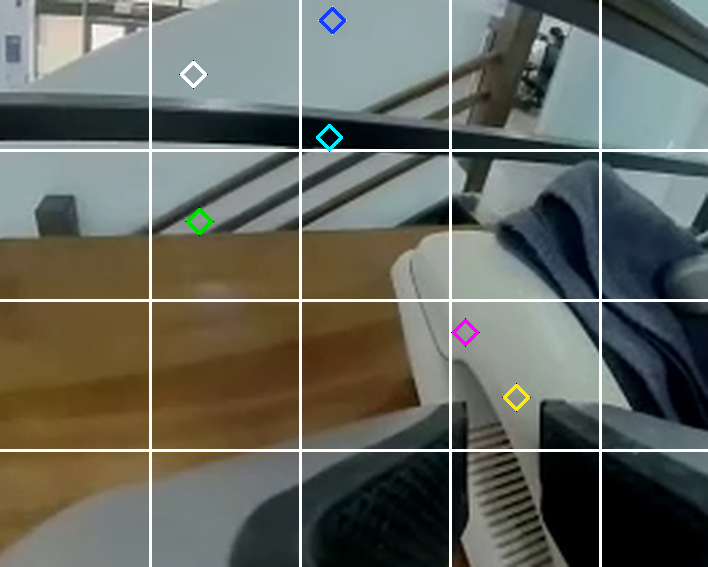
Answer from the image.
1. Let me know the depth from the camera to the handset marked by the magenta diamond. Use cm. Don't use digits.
fifteen centimetres
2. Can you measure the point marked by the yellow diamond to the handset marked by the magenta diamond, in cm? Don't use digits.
three centimetres
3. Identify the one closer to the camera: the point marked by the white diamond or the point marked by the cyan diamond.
the point marked by the cyan diamond
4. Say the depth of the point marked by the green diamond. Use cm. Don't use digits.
two hundred fourteen centimetres
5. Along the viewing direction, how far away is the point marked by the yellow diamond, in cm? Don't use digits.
thirteen centimetres
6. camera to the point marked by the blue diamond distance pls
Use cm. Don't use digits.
one hundred seventy-nine centimetres
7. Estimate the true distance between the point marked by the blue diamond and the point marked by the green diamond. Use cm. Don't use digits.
one hundred eighteen centimetres
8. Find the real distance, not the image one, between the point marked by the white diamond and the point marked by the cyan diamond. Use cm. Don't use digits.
one hundred seventy-seven centimetres
